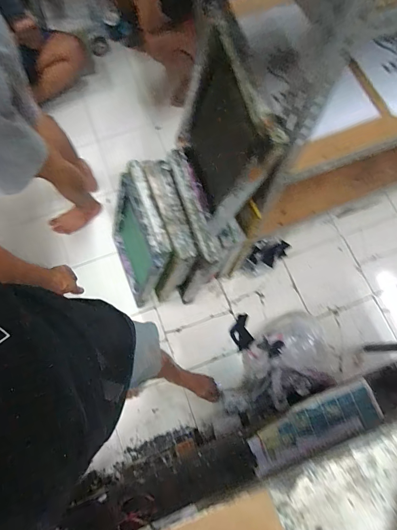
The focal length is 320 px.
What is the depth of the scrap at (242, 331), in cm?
137.5
